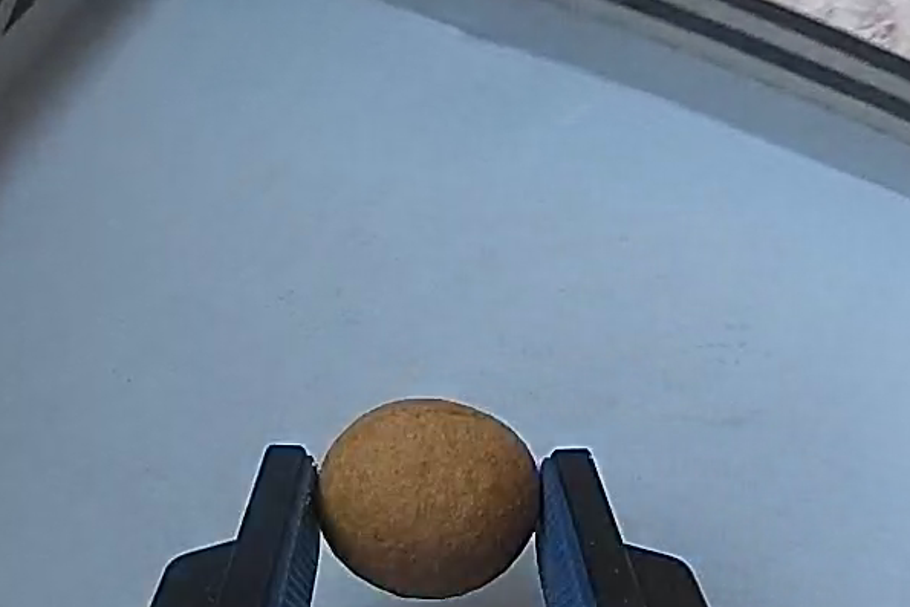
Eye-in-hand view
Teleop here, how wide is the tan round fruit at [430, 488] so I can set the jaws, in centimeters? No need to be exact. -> 3 cm
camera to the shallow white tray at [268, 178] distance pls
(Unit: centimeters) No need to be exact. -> 19 cm
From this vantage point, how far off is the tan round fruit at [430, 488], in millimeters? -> 107 mm
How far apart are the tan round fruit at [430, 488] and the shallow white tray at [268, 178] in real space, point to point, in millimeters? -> 100 mm
